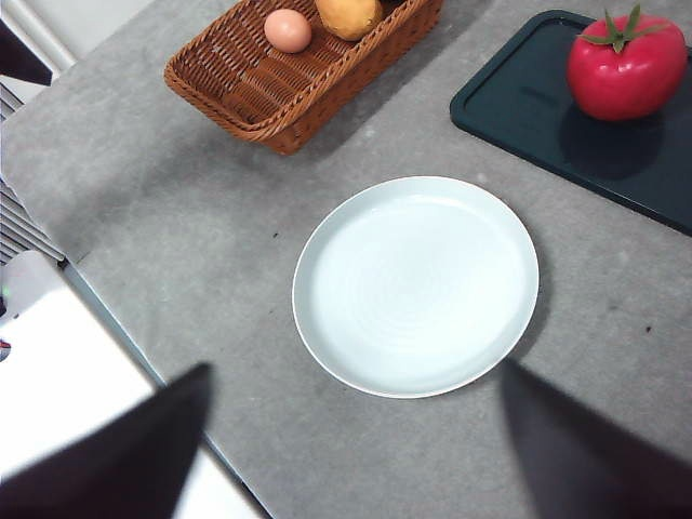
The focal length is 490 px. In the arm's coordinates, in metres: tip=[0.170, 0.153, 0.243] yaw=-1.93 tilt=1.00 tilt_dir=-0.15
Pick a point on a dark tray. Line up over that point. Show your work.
Dark tray: at (515, 103)
Going straight down, the gripper lands at: (464, 504)
Gap right in the picture ≈ 0.084 m
Gap up in the picture ≈ 0.319 m
Picture right, in the arm's axes = (cos(yaw), sin(yaw)) = (cos(-1.93), sin(-1.93)) = (-0.352, -0.936)
Picture up, in the arm's axes = (-sin(yaw), cos(yaw)) = (0.936, -0.352)
Move = gap right × picture right + gap up × picture up = 0.084 × (-0.352, -0.936) + 0.319 × (0.936, -0.352) = (0.269, -0.191) m
New position = tip + move = (0.170, 0.153) + (0.269, -0.191) = (0.439, -0.038) m
Distance to move = √(0.269² + (-0.191)²) = 0.330 m
Lined up to begin with (within 0.02 m)? 0.330 ≥ 0.02, so no
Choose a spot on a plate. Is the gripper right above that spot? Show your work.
Plate: at (416, 276)
Going straight down, the gripper lands at: (464, 504)
Gap right in the picture ≈ -0.016 m
Gap up in the picture ≈ 0.159 m
Picture right, in the arm's axes = (cos(yaw), sin(yaw)) = (cos(-1.93), sin(-1.93)) = (-0.352, -0.936)
Picture up, in the arm's axes = (-sin(yaw), cos(yaw)) = (0.936, -0.352)
Move = gap right × picture right + gap up × picture up = -0.016 × (-0.352, -0.936) + 0.159 × (0.936, -0.352) = (0.154, -0.041) m
New position = tip + move = (0.170, 0.153) + (0.154, -0.041) = (0.324, 0.112) m
Distance to move = √(0.154² + (-0.041)²) = 0.159 m
Lined up (within 0.02 m)? 0.159 ≥ 0.02, so no
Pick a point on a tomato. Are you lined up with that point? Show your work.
Tomato: at (628, 60)
Going straight down, the gripper lands at: (464, 504)
Gap right in the picture ≈ 0.157 m
Gap up in the picture ≈ 0.271 m
Picture right, in the arm's axes = (cos(yaw), sin(yaw)) = (cos(-1.93), sin(-1.93)) = (-0.352, -0.936)
Picture up, in the arm's axes = (-sin(yaw), cos(yaw)) = (0.936, -0.352)
Move = gap right × picture right + gap up × picture up = 0.157 × (-0.352, -0.936) + 0.271 × (0.936, -0.352) = (0.198, -0.242) m
New position = tip + move = (0.170, 0.153) + (0.198, -0.242) = (0.368, -0.089) m
Distance to move = √(0.198² + (-0.242)²) = 0.313 m
Lined up (within 0.02 m)? 0.313 ≥ 0.02, so no
